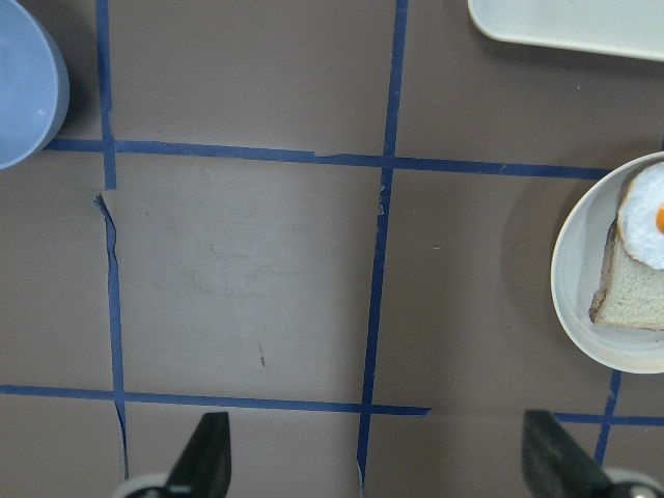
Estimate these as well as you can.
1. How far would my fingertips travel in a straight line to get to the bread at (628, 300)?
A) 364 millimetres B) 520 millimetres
A
